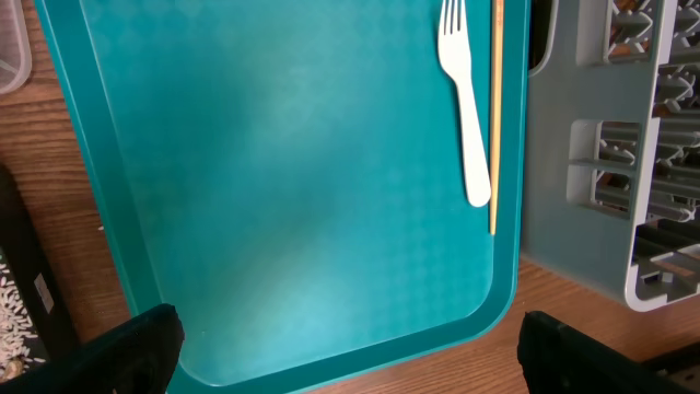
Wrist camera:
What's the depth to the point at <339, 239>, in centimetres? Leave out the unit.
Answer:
27.4
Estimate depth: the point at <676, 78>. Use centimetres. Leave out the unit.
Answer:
29.8
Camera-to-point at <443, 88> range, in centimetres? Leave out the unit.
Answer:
26.7
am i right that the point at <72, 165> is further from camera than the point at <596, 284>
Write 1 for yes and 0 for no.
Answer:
0
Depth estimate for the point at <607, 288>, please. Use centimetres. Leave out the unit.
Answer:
24.5
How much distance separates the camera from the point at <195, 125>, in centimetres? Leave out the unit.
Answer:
22.6
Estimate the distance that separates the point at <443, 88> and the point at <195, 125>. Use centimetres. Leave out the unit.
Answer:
17.7
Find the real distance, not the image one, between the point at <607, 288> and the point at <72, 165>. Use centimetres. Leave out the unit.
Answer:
35.9
